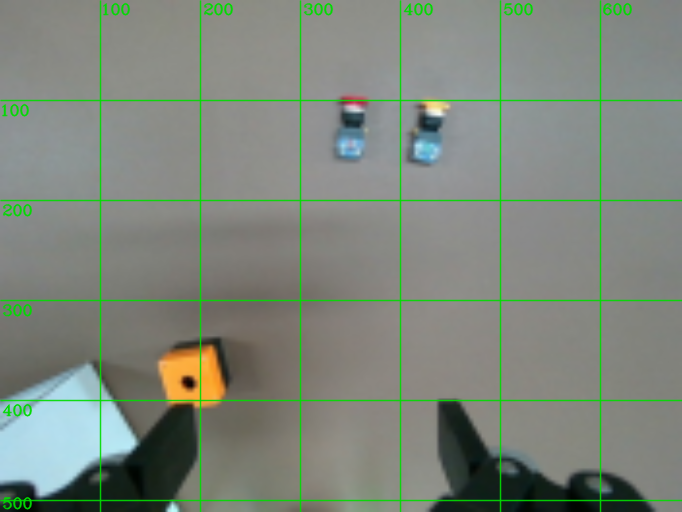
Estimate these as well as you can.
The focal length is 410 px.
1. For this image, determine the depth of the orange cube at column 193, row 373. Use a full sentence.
In this image, the depth of the orange cube at column 193, row 373 is roughly 22.6 in.
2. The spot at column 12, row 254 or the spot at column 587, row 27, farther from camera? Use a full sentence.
Measured from the camera, the farther of the spot at column 12, row 254 and the spot at column 587, row 27 is the spot at column 12, row 254.
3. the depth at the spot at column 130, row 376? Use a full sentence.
The estimated depth of the spot at column 130, row 376 from the camera is 25.6 in.
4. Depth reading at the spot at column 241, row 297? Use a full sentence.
The spot at column 241, row 297 is at a depth of 24.3 in.
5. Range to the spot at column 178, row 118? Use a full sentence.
Along the camera's viewing axis, the spot at column 178, row 118 is 22.2 in out.
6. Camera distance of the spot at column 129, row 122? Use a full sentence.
The distance between the lens and the spot at column 129, row 122 is 22.2 in.
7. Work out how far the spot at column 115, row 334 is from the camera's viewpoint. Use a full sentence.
The distance between the lens and the spot at column 115, row 334 is 25.0 in.
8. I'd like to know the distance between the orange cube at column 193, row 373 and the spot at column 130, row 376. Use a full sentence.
The vector from the orange cube at column 193, row 373 to the spot at column 130, row 376 has a length of 5.9 in.
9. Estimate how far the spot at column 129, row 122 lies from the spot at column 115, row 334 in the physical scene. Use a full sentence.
A straight line from the spot at column 115, row 334 to the spot at column 129, row 122 would be 12.5 in long.
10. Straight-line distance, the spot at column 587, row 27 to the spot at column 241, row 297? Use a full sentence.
Measured in 3D, the distance from the spot at column 587, row 27 to the spot at column 241, row 297 is 23.5 in.
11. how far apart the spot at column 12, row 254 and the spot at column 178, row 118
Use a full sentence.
Measured point to point, the spot at column 12, row 254 and the spot at column 178, row 118 are 12.9 in apart.
